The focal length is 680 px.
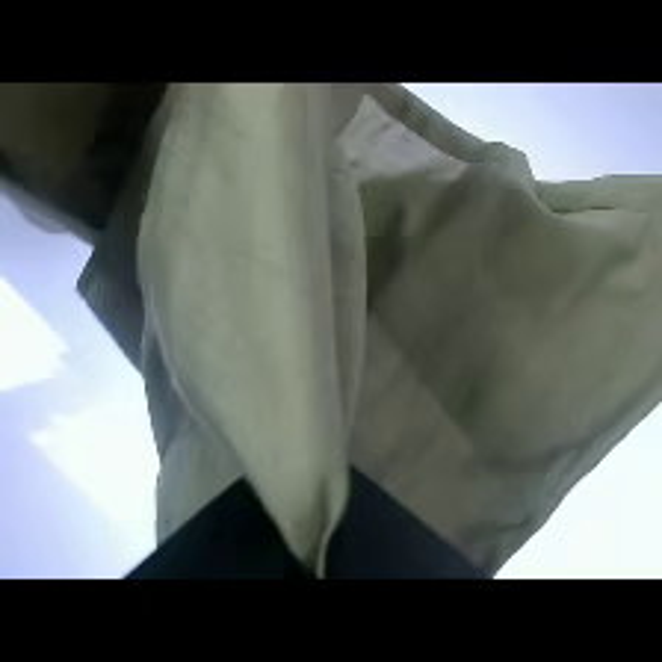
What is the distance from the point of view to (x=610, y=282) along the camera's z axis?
0.386 metres

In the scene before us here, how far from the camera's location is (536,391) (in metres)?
0.375

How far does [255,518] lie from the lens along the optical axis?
0.390ft

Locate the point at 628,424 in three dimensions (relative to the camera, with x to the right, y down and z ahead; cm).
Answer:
(19.3, 3.2, 38.5)

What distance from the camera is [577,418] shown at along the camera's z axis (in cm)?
37.6

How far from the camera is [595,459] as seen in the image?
38.6 cm

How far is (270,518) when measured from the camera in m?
0.120

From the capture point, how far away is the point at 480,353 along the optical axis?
0.377 metres

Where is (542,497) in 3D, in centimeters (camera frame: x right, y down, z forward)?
(14.3, 7.3, 38.0)

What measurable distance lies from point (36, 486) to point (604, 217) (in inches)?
14.37

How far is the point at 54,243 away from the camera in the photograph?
42.1 cm

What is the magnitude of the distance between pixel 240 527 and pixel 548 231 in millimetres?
331

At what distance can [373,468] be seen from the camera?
36.3 centimetres

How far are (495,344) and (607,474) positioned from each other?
0.332ft

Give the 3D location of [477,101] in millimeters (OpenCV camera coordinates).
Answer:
(122, -171, 436)

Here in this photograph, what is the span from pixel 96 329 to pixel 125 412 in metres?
0.054

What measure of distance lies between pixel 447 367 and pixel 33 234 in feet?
0.866

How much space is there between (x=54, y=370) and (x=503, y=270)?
0.270 metres
